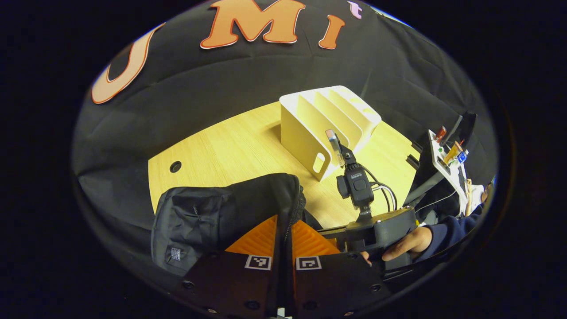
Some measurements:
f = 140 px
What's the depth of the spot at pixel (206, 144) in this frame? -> 0.509 m.
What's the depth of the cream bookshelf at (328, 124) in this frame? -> 0.383 m.
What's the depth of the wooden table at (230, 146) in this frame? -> 0.506 m.
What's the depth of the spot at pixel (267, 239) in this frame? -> 0.094 m.
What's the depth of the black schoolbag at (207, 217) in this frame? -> 0.256 m.
